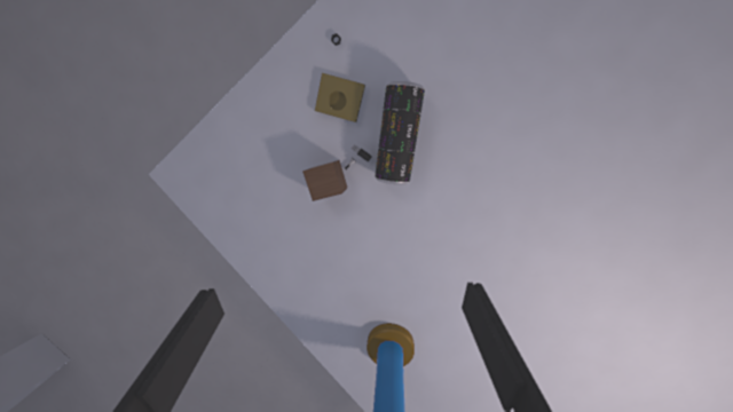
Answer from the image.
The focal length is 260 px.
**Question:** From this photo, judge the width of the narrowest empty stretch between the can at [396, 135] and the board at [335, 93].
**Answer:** 1.3 inches.

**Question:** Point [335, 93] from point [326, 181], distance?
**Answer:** 5.3 inches.

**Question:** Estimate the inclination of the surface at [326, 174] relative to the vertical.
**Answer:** 90°.

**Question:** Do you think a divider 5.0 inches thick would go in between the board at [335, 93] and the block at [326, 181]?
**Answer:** No.

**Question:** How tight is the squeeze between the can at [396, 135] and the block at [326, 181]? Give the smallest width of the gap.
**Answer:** 2.0 inches.

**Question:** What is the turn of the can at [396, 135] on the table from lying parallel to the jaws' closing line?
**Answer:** 82°.

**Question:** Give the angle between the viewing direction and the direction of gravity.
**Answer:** 16°.

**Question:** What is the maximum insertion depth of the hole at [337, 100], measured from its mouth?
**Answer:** 0.3 inches.

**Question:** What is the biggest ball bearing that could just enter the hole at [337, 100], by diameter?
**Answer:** 1.1 inches.

